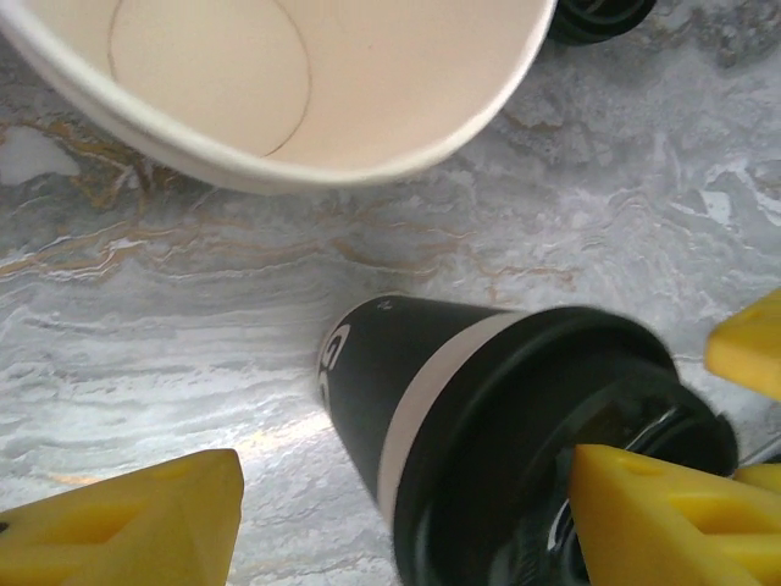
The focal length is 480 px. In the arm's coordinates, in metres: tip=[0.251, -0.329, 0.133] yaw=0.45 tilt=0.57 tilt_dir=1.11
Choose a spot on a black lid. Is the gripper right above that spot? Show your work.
Black lid: pixel (581, 21)
Going straight down, the gripper lands at: (274, 351)
Offset right in the picture ≈ 0.128 m
Offset up in the picture ≈ 0.139 m
Picture right, in the arm's axes = (cos(yaw), sin(yaw)) = (cos(0.45), sin(0.45)) = (0.900, 0.435)
Picture up, in the arm's axes = (-sin(yaw), cos(yaw)) = (-0.435, 0.900)
Move = offset right × picture right + offset up × picture up = 0.128 × (0.900, 0.435) + 0.139 × (-0.435, 0.900) = (0.055, 0.181) m
Target = tip + move = (0.251, -0.329) + (0.055, 0.181) = (0.306, -0.148) m
Distance to move = √(0.055² + 0.181²) = 0.189 m
Lined up (within 0.02 m)? 0.189 ≥ 0.02, so no
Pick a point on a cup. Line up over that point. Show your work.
Cup: pixel (259, 97)
Going straight down, the gripper lands at: (274, 351)
Offset right in the picture ≈ -0.008 m
Offset up in the picture ≈ 0.094 m
Picture right, in the arm's axes = (cos(yaw), sin(yaw)) = (cos(0.45), sin(0.45)) = (0.900, 0.435)
Picture up, in the arm's axes = (-sin(yaw), cos(yaw)) = (-0.435, 0.900)
Move = offset right × picture right + offset up × picture up = -0.008 × (0.900, 0.435) + 0.094 × (-0.435, 0.900) = (-0.048, 0.081) m
Target = tip + move = (0.251, -0.329) + (-0.048, 0.081) = (0.203, -0.248) m
Distance to move = √((-0.048)² + 0.081²) = 0.094 m
Lined up before the move (within 0.02 m)? 0.094 ≥ 0.02, so no
